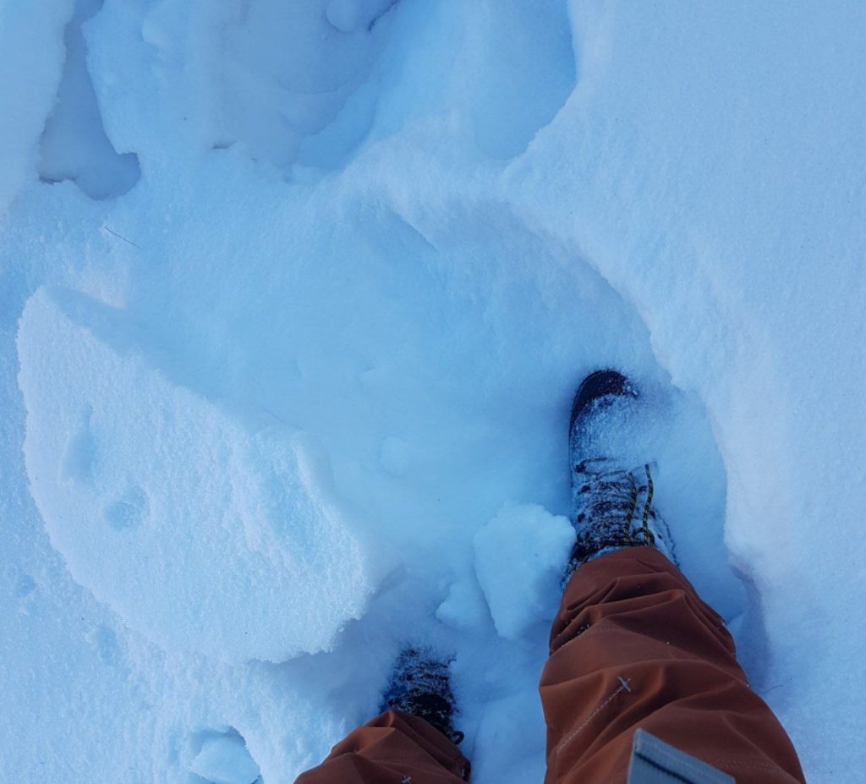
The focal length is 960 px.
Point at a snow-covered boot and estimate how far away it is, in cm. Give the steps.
Position in the image: (609, 474)
Edge pixels: (595, 371), (619, 546)
Span in the image = sqrt((619 - 595)^2 + (546 - 371)^2) = 177 px
Physical span: about 20.0 cm
Depth = focal length * physical span / span in the image = 960 * 20.0 / 177 = 108.5 cm
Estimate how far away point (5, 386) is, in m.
1.19
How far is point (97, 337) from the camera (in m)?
1.07
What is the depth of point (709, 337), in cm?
95.3
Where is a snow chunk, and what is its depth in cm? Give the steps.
Position in the image: (177, 496)
Edge pixels: (19, 335), (327, 647)
Span in the image = sqrt((327 - 19)^2 + (647 - 335)^2) = 438 px
Physical span: about 48.0 cm
Depth = focal length * physical span / span in the image = 960 * 48.0 / 438 = 105.2 cm
